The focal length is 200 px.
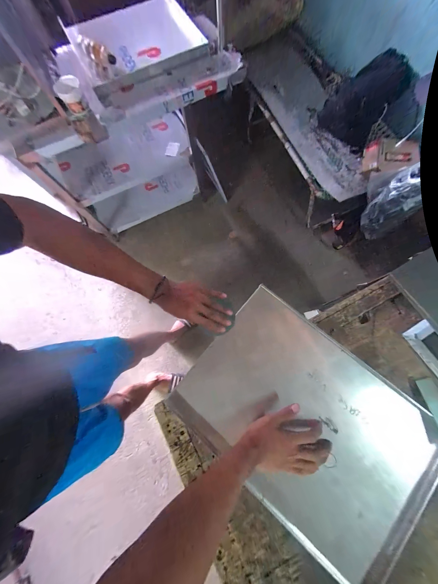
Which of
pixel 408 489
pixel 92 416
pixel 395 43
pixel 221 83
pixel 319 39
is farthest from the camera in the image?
pixel 319 39

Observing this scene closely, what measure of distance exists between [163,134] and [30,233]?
1200 millimetres

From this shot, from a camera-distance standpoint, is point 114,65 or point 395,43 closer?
point 114,65

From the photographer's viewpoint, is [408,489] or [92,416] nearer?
[408,489]

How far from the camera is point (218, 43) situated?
0.84 meters

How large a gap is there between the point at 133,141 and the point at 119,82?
0.840 feet

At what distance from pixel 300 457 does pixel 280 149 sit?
60.90 inches

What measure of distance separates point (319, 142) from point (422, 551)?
1695 millimetres

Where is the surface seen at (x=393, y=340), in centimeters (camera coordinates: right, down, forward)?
(40.6, 11.3, 46.6)

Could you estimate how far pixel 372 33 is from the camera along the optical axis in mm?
1098

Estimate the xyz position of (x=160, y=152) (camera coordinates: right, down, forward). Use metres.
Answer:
(-0.331, -0.792, 1.141)

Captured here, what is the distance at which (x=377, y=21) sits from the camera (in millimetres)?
1069

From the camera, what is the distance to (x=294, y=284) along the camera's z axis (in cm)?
160.9

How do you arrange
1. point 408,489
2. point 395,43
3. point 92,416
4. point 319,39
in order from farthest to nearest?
point 319,39 → point 395,43 → point 92,416 → point 408,489

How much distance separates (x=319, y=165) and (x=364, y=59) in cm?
61.4

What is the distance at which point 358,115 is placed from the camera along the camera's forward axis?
1196mm

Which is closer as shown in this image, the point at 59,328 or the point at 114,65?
the point at 114,65

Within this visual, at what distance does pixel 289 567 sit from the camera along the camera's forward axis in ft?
1.22

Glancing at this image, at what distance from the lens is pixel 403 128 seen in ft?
3.60

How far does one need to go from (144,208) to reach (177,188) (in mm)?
278

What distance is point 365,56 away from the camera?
1151 millimetres

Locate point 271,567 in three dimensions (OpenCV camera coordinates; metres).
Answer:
(0.097, 0.510, 0.371)

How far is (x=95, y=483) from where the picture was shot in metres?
1.04
